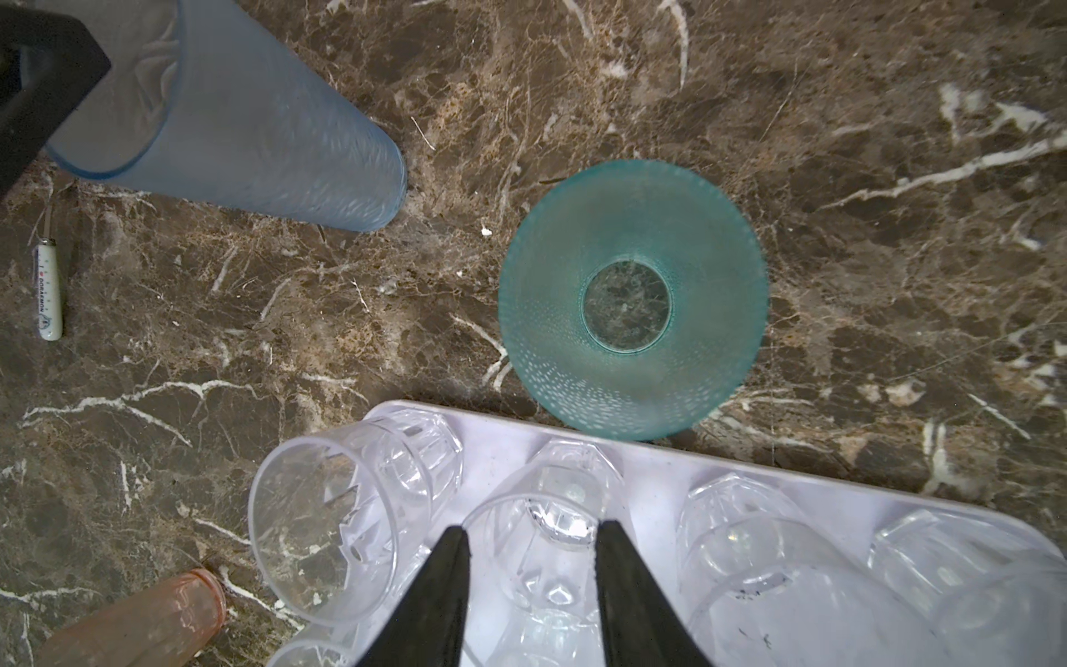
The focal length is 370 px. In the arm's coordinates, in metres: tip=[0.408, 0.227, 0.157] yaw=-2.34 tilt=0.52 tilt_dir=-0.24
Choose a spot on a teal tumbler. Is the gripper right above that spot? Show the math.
Teal tumbler: at (632, 300)
Where the gripper would land: (592, 411)
Offset right in the picture ≈ 0.024 m
Offset up in the picture ≈ 0.065 m
Picture right, in the arm's axes = (cos(yaw), sin(yaw)) = (cos(-2.34), sin(-2.34)) = (-0.696, -0.718)
Picture up, in the arm's axes = (-sin(yaw), cos(yaw)) = (0.718, -0.696)
Move = offset right · picture right + offset up · picture up = 0.024 · (-0.696, -0.718) + 0.065 · (0.718, -0.696) = (0.030, -0.062) m
New position = tip + move = (0.408, 0.227) + (0.030, -0.062) = (0.438, 0.165) m
Length of the move = √(0.030² + (-0.062)²) = 0.069 m
Lined up (within 0.02 m)? 0.069 ≥ 0.02, so no
